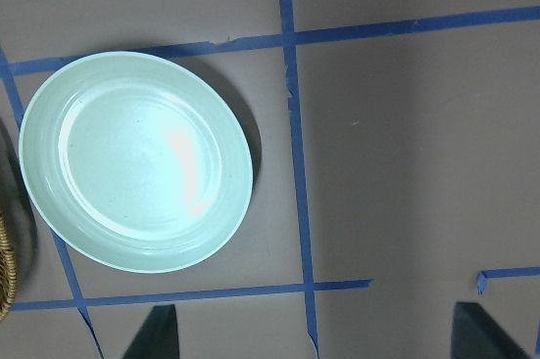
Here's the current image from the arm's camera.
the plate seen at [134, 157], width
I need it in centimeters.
Something like 19.5 centimeters.
